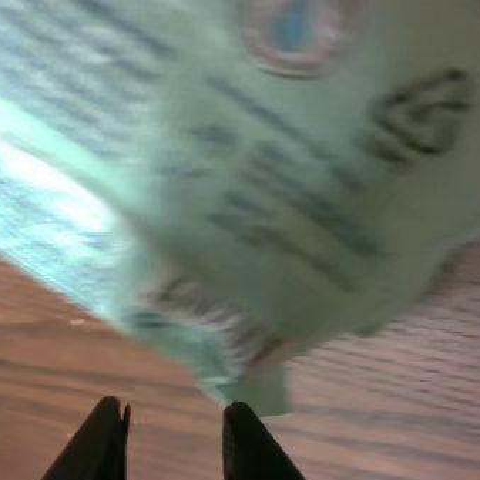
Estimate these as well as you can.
Which direction and how far sideways to align the fingertips with the small teal packet?
0.023m to the right, approximately.
In the tool frame, where vertically is the small teal packet compared with the gripper's line of pointing?
Looks like 0.064m up.
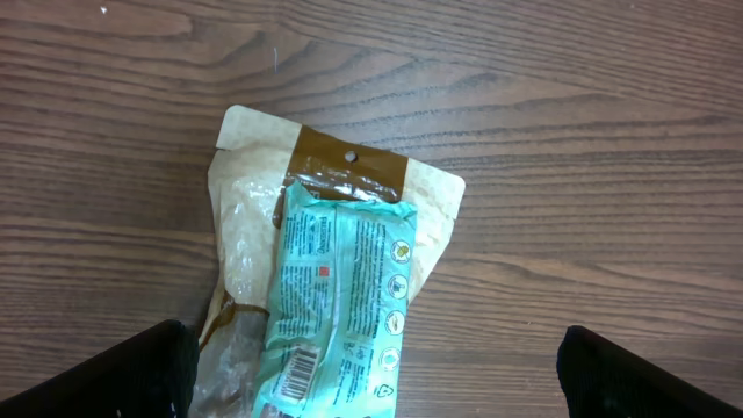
Which direction and how far sideways to align the fingertips with the barcode at (303, 361)?
0.036m to the left, approximately.
In the tool frame, where vertically is the barcode at (303, 361) compared with the gripper's line of pointing?
Looks like 0.087m down.
